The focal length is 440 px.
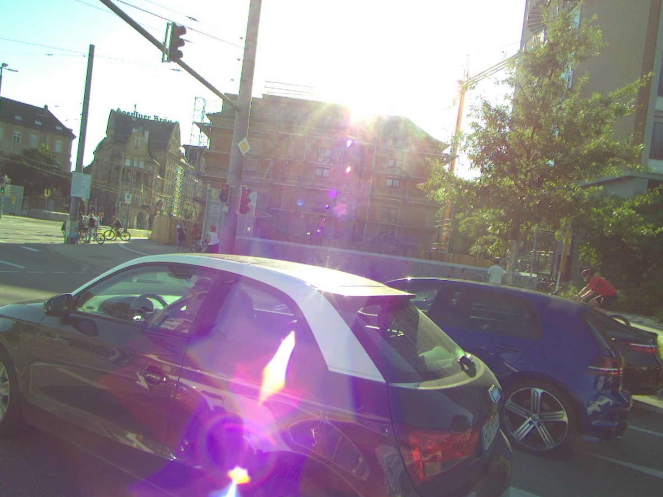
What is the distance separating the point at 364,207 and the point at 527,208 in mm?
28762

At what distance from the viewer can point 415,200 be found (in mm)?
38471

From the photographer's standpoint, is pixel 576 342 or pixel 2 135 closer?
pixel 576 342

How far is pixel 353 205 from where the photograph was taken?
121 ft

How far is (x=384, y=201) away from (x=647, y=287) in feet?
65.1

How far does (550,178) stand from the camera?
29.2ft

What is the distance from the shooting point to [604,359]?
4.12 metres

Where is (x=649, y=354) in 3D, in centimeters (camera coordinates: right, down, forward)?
(424, 136, 612)

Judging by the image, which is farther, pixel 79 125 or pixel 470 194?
pixel 79 125

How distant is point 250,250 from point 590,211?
49.9 ft

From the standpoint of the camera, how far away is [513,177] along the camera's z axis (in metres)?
9.34

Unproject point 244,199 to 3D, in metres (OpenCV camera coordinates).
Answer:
(-2.65, -1.42, 13.36)

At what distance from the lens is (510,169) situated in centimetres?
916

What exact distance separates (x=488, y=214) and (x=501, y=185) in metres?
1.94

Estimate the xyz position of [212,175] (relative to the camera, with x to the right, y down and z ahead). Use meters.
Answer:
(-9.99, -5.87, 36.73)

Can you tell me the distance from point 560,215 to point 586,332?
562cm

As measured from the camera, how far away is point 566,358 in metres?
4.10

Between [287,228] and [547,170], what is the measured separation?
29397 millimetres

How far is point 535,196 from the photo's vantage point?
9.53m

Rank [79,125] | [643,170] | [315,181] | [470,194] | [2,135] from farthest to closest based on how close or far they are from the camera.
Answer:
[2,135] > [315,181] > [79,125] > [470,194] > [643,170]

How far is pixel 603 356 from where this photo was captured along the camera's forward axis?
4061 millimetres

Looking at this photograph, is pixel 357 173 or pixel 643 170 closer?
pixel 643 170

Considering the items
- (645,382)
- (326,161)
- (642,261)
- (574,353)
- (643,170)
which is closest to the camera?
(574,353)
